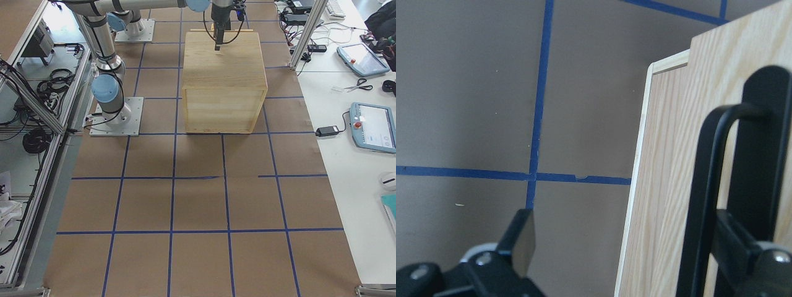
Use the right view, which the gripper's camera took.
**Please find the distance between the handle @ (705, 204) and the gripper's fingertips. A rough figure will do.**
5 cm

